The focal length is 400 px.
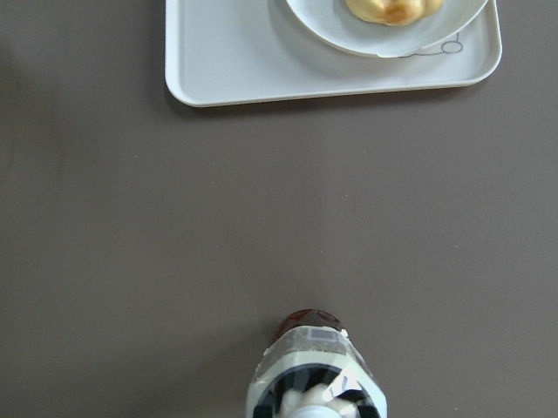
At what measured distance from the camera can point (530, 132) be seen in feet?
1.154

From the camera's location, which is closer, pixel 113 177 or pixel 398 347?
pixel 398 347

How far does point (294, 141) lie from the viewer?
37.4cm

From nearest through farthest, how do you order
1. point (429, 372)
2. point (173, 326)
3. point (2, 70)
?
point (429, 372), point (173, 326), point (2, 70)

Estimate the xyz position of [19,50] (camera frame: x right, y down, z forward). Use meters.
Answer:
(-0.272, -0.165, 0.419)

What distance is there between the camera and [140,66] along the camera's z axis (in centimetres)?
40.1

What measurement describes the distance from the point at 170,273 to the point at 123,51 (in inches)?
8.97

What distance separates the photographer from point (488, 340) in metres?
0.331

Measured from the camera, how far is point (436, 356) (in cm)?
33.4

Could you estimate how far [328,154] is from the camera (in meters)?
0.368

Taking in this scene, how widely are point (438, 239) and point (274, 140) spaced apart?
0.170 meters

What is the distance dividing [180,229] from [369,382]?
23.2 cm

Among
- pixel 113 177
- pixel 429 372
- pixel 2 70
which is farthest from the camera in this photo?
pixel 2 70

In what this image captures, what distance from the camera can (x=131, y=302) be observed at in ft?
1.206

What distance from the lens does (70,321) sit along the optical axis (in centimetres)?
37.1

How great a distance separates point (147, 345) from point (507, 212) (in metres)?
0.335

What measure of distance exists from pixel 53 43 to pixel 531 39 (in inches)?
18.32

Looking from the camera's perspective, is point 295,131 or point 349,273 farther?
point 295,131

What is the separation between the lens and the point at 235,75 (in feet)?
1.271

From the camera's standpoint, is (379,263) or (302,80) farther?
(302,80)

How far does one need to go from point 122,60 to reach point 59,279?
222mm

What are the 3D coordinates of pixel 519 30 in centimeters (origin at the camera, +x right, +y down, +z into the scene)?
(21.8, -16.2, 36.6)

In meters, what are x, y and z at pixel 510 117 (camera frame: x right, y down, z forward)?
(0.203, -0.079, 0.355)
